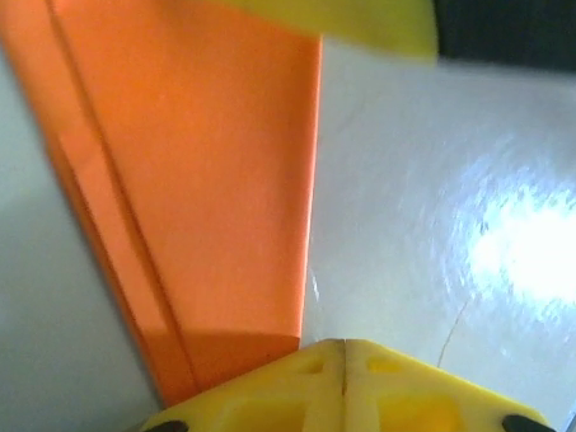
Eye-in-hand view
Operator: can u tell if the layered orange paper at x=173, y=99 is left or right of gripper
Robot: The layered orange paper lies to the gripper's left.
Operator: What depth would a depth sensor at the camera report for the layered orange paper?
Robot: From the viewpoint of this photo, the layered orange paper is 6.8 centimetres away.
